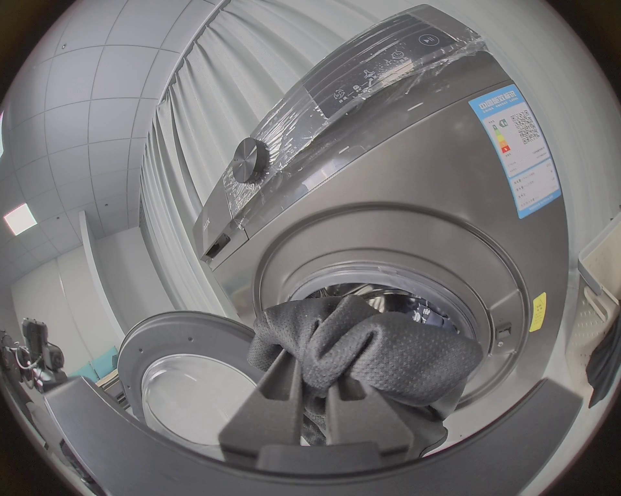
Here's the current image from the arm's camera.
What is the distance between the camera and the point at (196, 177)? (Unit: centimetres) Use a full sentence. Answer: The distance between the lens and the point at (196, 177) is 105.4 cm.
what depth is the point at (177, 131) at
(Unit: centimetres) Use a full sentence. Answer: The camera is separated from the point at (177, 131) by 103.3 cm.
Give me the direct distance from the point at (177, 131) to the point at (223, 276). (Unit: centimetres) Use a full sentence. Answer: The 3D distance between the point at (177, 131) and the point at (223, 276) comes to 160.9 cm.
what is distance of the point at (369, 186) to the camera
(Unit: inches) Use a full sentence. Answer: From the lens, the point at (369, 186) is about 5.7 in away.
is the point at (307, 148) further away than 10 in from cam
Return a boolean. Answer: False
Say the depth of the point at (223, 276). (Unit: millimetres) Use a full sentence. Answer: Relative to the camera, the point at (223, 276) sits at a depth of 345 mm.
